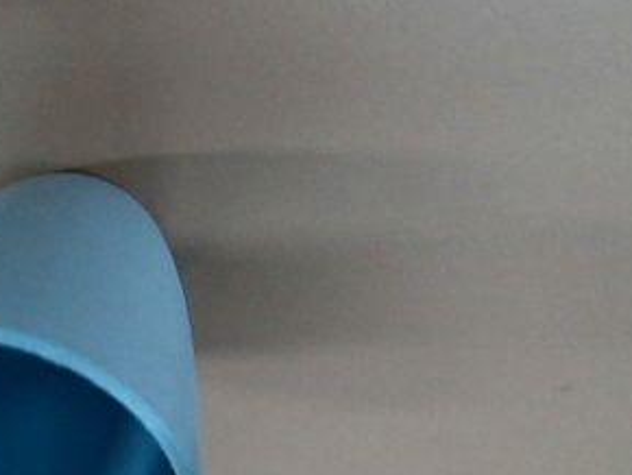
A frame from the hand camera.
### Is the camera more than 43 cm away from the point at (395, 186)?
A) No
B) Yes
A

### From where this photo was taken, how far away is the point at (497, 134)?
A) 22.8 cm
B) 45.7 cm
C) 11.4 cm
A

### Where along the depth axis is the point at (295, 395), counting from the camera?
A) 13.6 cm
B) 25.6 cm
B

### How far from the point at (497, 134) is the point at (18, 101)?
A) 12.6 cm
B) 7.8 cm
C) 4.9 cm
A

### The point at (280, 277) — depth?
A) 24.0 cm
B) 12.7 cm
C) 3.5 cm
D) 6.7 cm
A

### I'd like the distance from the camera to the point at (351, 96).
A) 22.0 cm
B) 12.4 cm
A

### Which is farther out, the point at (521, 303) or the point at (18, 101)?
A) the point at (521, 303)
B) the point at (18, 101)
A

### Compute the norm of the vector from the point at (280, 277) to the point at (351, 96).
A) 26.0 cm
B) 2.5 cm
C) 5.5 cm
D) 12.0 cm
C

